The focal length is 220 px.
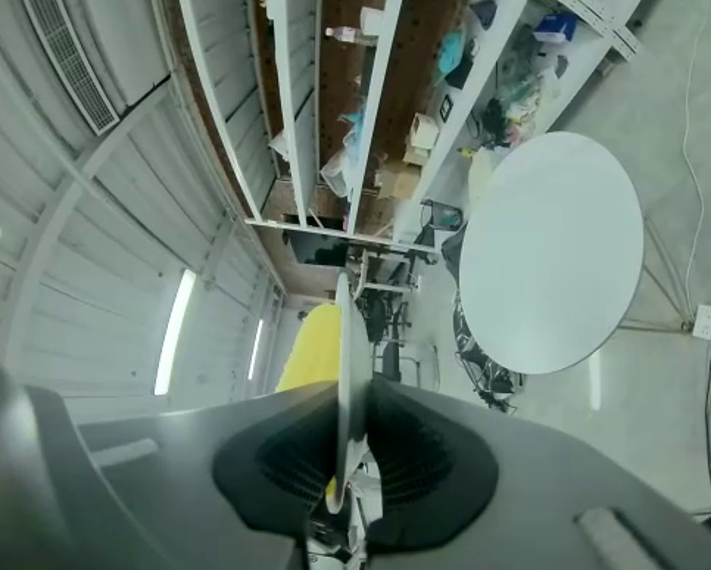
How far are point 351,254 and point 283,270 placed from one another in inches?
69.62

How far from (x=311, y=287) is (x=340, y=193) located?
3704mm

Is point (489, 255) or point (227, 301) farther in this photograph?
point (227, 301)

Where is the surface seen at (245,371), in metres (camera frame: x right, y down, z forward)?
(-2.046, 1.623, 3.802)

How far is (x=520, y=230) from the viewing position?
0.388 m

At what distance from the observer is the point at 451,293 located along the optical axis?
71.06 inches

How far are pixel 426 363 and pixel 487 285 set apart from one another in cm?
180.8

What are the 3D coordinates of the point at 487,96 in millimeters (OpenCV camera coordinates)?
(845, -1202, 1017)

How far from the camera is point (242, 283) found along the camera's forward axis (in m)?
3.668

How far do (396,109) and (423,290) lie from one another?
5.853ft

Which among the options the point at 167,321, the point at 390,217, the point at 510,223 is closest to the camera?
the point at 510,223

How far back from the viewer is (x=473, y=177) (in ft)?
3.321

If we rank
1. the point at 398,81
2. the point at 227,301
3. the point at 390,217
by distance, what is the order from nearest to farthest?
the point at 398,81
the point at 390,217
the point at 227,301

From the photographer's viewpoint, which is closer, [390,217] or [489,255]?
[489,255]

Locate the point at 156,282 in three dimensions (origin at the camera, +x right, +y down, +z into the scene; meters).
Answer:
(-1.904, -0.006, 1.744)

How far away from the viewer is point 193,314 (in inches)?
89.56

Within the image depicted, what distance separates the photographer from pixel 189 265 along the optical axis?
2243 mm

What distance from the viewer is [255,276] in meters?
4.186

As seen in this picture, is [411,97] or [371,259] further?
[371,259]

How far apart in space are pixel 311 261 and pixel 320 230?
105.8 cm

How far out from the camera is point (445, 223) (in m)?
1.494

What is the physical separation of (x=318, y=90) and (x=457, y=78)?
37.68 inches

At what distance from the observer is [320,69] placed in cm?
109.0
